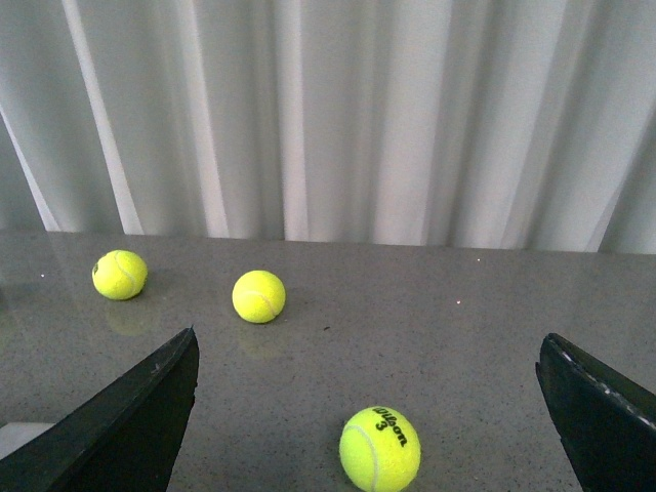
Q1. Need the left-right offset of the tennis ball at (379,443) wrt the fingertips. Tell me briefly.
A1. 32 mm right, approximately.

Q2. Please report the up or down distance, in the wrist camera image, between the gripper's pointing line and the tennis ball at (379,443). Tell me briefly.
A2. Approximately 218 mm down.

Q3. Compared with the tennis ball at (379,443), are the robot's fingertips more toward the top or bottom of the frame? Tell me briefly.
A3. The robot's fingertips are nearer the top of the frame than the tennis ball at (379,443).

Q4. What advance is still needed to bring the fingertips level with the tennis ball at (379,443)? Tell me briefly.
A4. About 123 mm, forward only.

